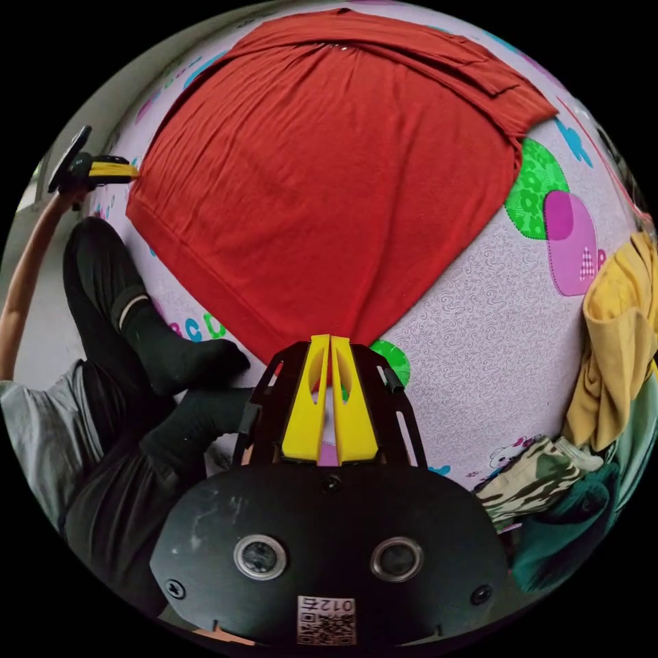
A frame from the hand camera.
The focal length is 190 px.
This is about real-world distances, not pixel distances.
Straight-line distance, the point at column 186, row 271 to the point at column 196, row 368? 13.7 cm.
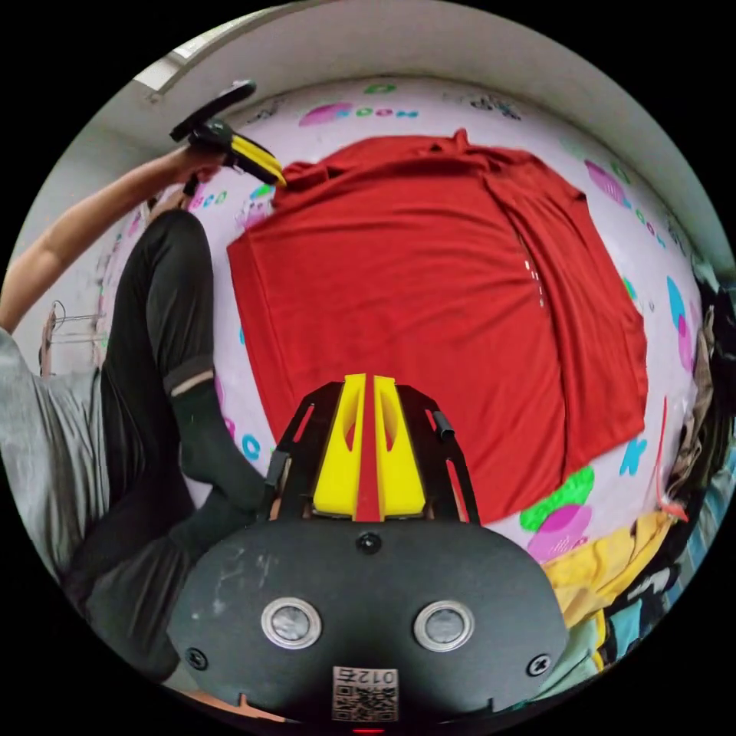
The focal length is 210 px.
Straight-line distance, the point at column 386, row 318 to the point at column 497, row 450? 21.2 cm.
